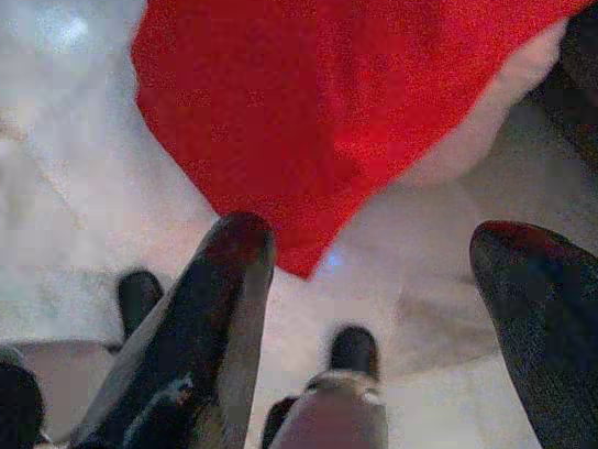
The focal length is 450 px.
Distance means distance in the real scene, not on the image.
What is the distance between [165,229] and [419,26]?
1.694ft

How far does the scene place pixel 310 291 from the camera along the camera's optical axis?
0.637m

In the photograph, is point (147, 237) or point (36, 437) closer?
point (36, 437)

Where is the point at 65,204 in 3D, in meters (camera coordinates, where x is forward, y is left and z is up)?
(0.700, 0.363, 0.032)

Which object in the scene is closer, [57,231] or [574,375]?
[574,375]

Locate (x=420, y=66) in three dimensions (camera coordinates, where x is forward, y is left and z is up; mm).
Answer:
(265, -74, 97)

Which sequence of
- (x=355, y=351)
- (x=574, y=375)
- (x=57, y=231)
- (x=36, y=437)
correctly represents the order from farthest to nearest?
1. (x=57, y=231)
2. (x=355, y=351)
3. (x=36, y=437)
4. (x=574, y=375)

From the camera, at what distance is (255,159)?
16.76 inches

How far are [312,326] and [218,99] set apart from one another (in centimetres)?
36.1

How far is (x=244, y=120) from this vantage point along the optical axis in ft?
1.291

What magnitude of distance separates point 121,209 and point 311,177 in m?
0.412

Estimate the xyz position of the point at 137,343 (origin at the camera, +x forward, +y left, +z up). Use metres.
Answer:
(0.062, 0.022, -0.016)

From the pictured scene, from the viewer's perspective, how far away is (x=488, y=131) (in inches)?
16.69

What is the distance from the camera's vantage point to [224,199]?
0.566 metres

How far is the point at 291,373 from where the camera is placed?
25.37 inches

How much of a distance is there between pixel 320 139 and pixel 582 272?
27.6 cm

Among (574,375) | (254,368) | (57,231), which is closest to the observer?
(574,375)

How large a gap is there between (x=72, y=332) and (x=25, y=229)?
0.179 m

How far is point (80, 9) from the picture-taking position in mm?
689

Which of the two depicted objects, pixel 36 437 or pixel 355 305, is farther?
pixel 355 305

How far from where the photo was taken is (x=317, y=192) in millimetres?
398

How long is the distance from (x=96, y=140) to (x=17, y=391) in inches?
17.38

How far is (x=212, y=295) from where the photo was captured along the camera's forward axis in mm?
66
